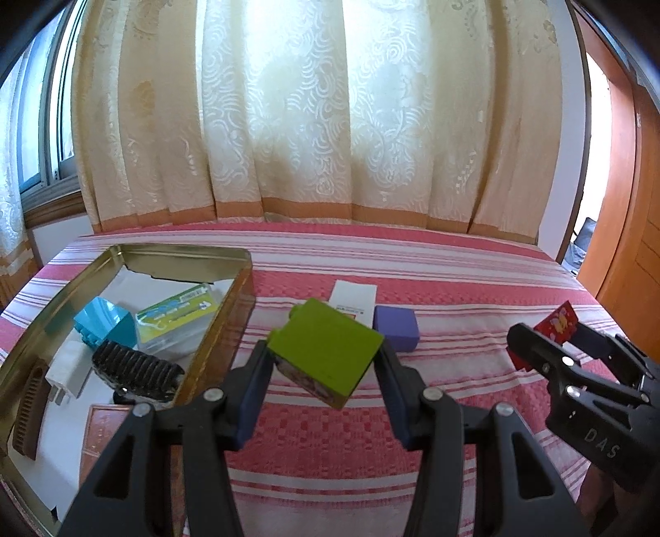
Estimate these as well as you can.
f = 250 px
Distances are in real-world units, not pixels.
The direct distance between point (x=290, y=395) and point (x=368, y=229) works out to 33.1 cm.
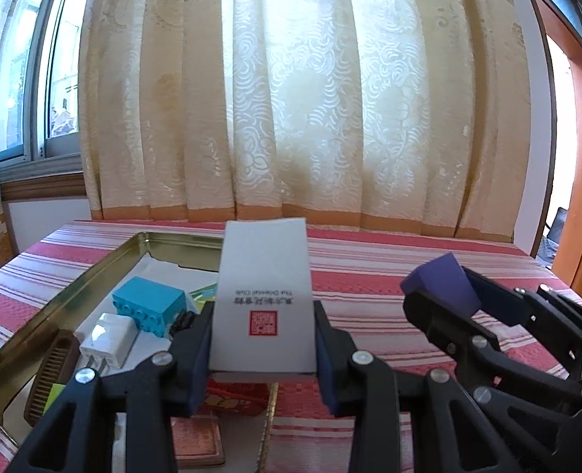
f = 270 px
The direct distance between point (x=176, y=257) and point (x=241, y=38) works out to 36.6 cm.
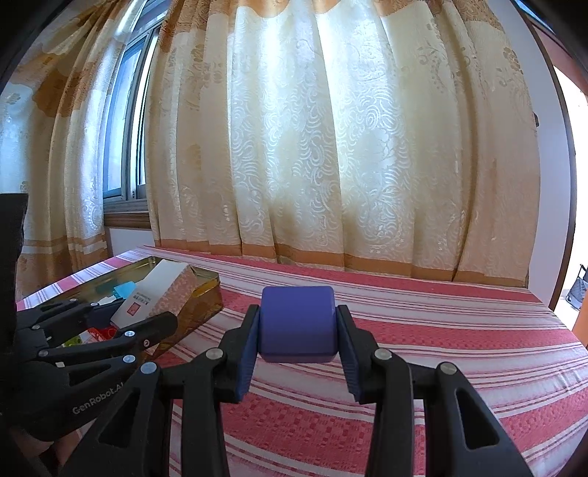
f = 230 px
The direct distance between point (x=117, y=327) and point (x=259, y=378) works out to 14.4 cm.
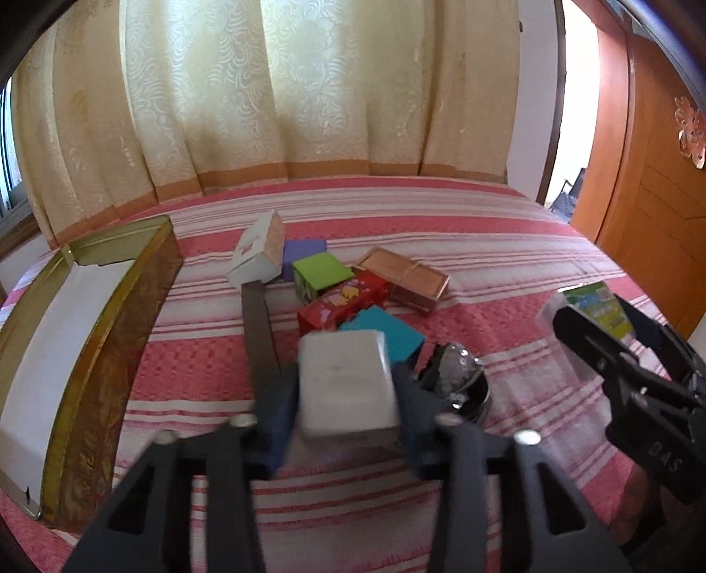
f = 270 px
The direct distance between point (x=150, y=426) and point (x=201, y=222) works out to 28.7 cm.
